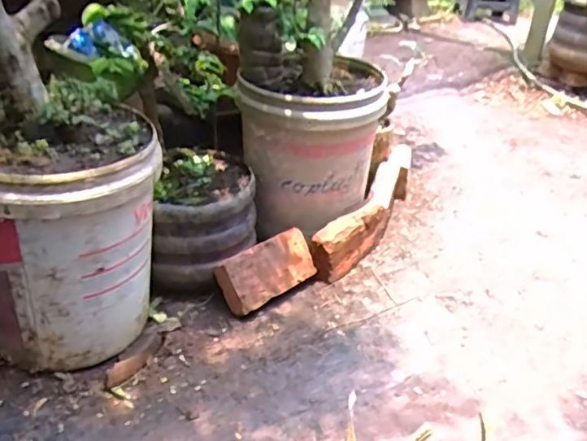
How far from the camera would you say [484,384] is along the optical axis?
93.6 centimetres

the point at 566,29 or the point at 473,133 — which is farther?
the point at 566,29

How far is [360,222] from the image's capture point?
1.16 metres

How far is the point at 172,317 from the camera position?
1026 millimetres

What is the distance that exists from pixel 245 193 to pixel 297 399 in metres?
0.39

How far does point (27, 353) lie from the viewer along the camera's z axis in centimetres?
86.8

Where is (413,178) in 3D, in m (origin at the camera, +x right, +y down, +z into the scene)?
(0.334, -0.117, 1.539)

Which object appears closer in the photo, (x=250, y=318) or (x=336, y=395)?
(x=336, y=395)

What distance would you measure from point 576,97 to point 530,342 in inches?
61.88

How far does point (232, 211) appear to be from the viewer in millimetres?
1033

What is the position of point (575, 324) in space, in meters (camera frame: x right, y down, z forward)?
(0.557, 0.205, 1.094)

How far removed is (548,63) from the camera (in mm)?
2359

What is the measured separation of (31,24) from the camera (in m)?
0.76

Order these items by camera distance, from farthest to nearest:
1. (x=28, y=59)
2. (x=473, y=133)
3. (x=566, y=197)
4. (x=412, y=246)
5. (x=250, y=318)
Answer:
(x=473, y=133)
(x=566, y=197)
(x=412, y=246)
(x=250, y=318)
(x=28, y=59)

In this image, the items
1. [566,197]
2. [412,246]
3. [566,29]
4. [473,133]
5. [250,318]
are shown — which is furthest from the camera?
[566,29]

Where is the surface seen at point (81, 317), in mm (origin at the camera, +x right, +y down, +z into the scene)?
(-329, 151, 859)

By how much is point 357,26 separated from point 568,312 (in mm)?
1400

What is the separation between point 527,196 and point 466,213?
0.21m

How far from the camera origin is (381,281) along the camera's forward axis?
1173 mm

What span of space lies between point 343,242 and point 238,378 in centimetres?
35.3

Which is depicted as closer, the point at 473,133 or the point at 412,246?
the point at 412,246

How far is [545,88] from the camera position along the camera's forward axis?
7.617 feet

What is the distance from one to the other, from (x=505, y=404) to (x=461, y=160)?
0.96 m
